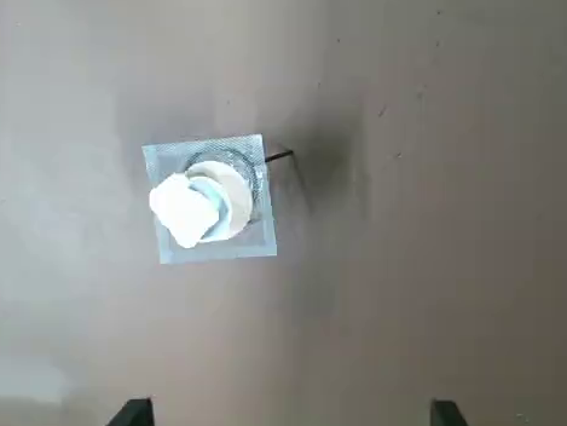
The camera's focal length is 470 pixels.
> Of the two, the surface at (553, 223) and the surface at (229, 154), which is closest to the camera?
The surface at (229, 154)
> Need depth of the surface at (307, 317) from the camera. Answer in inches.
25.3 inches
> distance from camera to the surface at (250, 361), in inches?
26.2 inches
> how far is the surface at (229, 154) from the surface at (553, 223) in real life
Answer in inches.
16.3 inches
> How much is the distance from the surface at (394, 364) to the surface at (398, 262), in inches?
5.9 inches
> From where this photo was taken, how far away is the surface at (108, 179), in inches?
25.5 inches
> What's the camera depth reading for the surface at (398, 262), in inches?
24.0 inches
